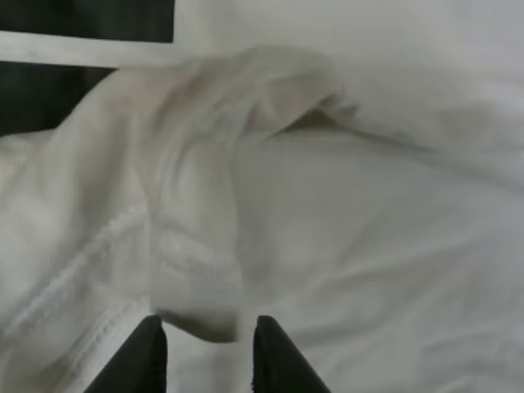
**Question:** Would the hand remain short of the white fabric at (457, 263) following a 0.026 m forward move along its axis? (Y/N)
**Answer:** Y

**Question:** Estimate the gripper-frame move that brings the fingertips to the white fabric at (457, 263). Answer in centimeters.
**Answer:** The gripper should go 8.1 cm right, 2.3 cm down and 5.5 cm forward.

